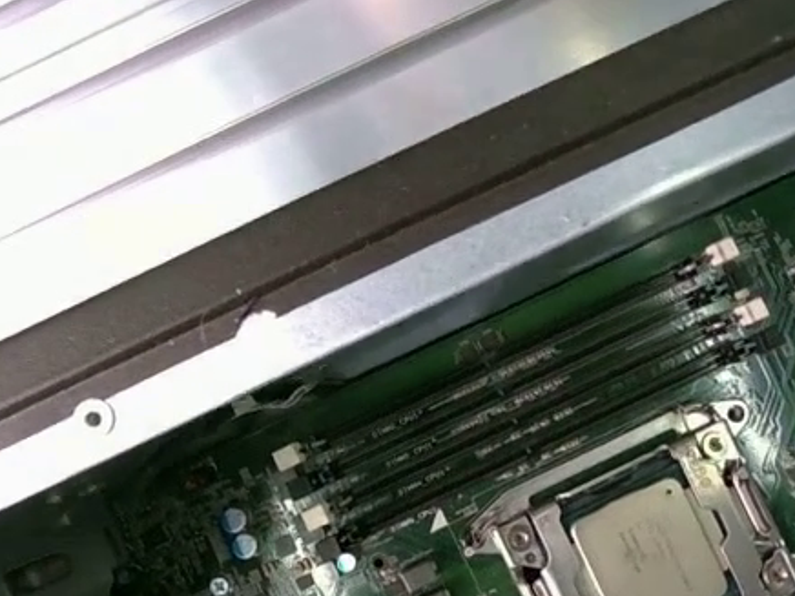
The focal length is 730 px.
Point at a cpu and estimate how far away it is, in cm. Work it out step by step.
Position in the image: (655, 553)
Edges: (597, 584), (702, 532)
Size in pixels = √((702 - 597)² + (584 - 532)²) = 117 px
Real size ≈ 3.7 cm
Depth = focal length × real size / size in pixels = 730 × 3.7 / 117 = 23.1 cm
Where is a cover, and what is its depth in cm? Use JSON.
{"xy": [555, 562], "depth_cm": 22.7}
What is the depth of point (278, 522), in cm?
23.5
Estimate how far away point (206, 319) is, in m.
0.087
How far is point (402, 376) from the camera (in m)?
0.236
